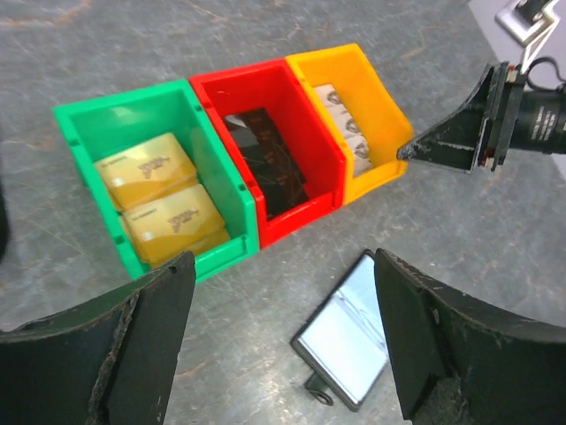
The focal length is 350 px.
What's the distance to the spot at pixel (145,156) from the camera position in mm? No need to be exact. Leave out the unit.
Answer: 359
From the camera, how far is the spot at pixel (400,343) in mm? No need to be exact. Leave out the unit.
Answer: 114
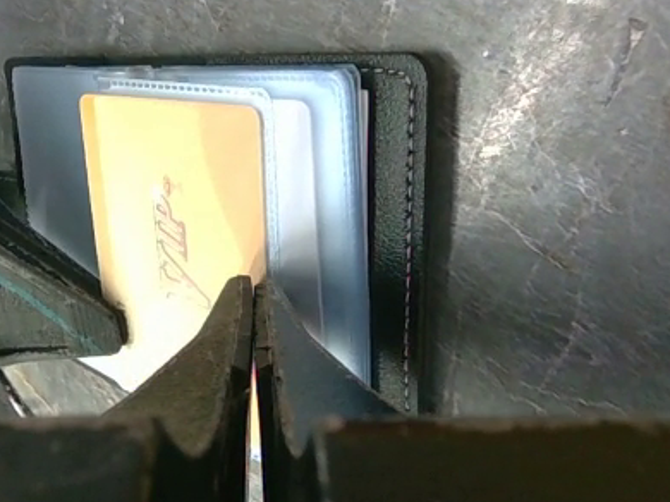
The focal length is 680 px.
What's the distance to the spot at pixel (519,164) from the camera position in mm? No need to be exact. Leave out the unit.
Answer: 118
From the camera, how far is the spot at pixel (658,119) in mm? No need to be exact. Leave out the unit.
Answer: 104
